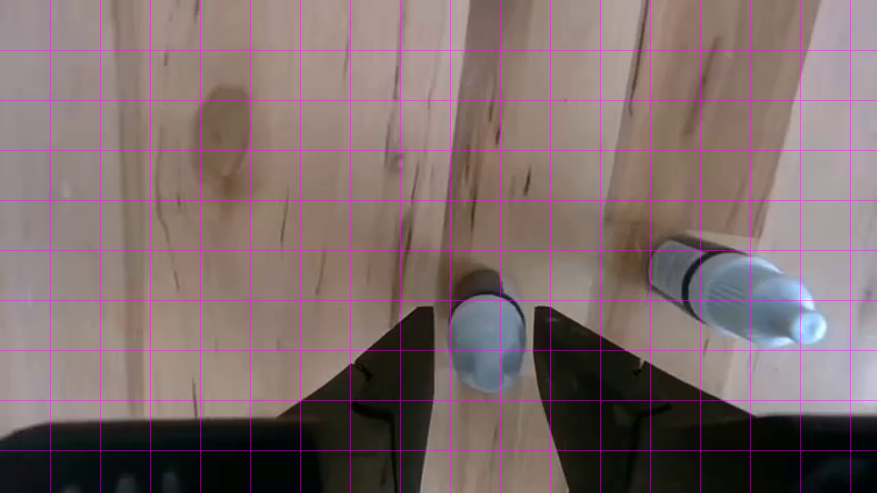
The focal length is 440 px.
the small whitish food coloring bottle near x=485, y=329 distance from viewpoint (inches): 3.8
